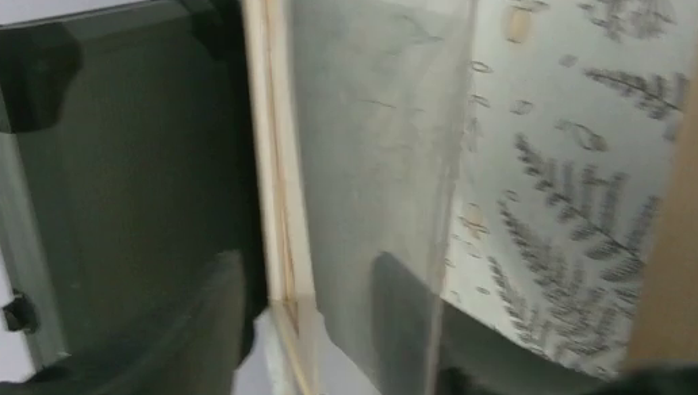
Is it point (540, 87) or point (35, 186) that's farther from the camera?
=> point (35, 186)
So how far away from us is point (587, 140) in this picture in mm? Roughly is fine.
=> roughly 120 mm
Could you check if point (38, 165) is closer to the camera than 400 mm? Yes or no?
=> yes
Depth-wise, which is further back, point (238, 153) or point (398, 191)?
=> point (238, 153)
Depth estimate for point (322, 83), please. (Unit: mm) Roughly is fine.
=> roughly 294 mm
